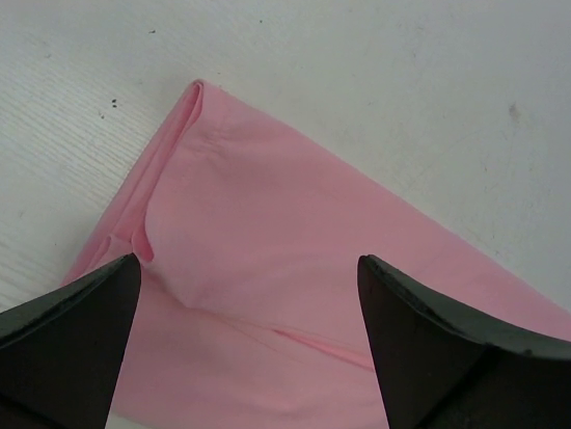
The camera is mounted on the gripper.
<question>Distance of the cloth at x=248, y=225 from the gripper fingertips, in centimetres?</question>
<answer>12.9 centimetres.</answer>
